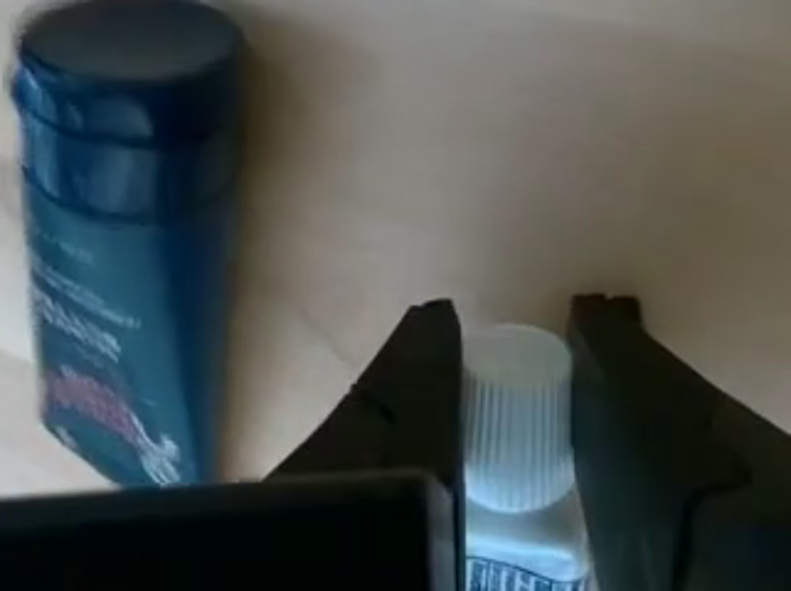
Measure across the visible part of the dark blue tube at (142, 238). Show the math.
True size ≈ 3.4 cm
Edge pixels: (26, 235), (231, 241)
Size in the image = √((231 − 26)² + (241 − 235)²) = 205 px
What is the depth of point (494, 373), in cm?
9.5
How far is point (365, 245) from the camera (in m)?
0.118
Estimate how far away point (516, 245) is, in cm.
10.8
